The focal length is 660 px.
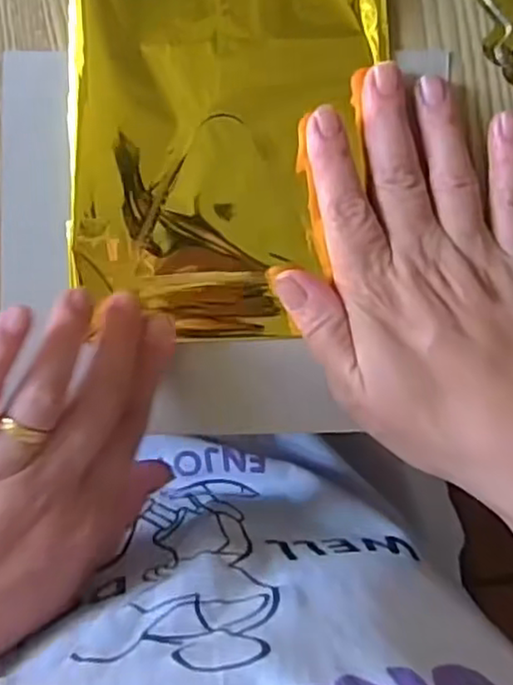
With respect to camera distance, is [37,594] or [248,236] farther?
[248,236]

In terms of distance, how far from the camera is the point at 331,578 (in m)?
0.273

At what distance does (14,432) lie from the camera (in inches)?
9.08

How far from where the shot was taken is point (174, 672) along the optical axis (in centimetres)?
21.4

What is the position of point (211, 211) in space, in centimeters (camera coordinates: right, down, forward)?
(-1.9, -5.7, 28.1)

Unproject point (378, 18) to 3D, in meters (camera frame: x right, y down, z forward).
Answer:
(0.052, -0.137, 0.270)

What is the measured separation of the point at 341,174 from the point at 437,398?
0.302 ft

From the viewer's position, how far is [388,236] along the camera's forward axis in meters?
0.276

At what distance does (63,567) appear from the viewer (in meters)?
0.255

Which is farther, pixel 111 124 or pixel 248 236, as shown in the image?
pixel 248 236

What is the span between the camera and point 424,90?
0.901 feet

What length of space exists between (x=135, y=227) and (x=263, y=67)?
87 millimetres

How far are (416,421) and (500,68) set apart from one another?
15.2 cm

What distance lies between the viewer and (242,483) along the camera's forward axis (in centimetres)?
35.9

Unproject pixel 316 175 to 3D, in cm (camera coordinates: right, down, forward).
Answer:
(2.5, -7.0, 27.3)

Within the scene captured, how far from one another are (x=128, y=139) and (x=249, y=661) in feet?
0.614

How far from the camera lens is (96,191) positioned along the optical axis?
268 mm

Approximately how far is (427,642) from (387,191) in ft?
0.516

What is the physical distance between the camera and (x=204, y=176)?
10.86 inches

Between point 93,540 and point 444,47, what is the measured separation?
247mm
